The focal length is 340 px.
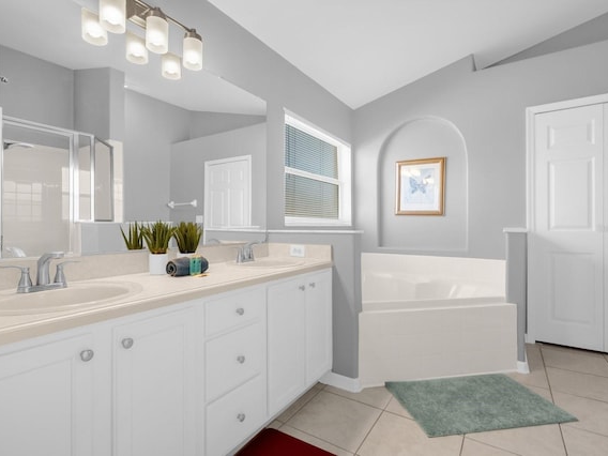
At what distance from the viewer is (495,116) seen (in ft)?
11.0

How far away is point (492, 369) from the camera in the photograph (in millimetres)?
2383

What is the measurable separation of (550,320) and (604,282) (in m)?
0.52

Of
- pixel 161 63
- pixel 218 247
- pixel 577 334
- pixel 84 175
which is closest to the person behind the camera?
pixel 84 175

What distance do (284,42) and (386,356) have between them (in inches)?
97.3

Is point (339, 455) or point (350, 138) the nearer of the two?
point (339, 455)

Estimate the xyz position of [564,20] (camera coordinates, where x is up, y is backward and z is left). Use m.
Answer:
(1.89, -3.14, -2.37)

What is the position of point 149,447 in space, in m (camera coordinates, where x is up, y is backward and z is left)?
(-0.70, -1.06, 0.49)

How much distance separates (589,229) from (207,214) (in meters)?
3.11

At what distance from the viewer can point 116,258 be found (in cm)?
153

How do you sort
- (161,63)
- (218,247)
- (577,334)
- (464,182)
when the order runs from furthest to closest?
1. (464,182)
2. (577,334)
3. (218,247)
4. (161,63)

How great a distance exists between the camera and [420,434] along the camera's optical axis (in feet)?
5.67

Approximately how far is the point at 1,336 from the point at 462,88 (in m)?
3.96

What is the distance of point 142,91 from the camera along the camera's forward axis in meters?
1.69

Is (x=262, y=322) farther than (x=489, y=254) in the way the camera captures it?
No

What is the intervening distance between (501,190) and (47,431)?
3658 millimetres

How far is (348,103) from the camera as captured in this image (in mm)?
3958

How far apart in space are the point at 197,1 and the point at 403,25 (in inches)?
65.2

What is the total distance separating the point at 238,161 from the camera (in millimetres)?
2300

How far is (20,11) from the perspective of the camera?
1.21m

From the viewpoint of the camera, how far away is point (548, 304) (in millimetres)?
3073

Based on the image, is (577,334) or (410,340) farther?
(577,334)

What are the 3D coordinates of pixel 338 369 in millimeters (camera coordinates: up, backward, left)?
(-927, -2216, -226)
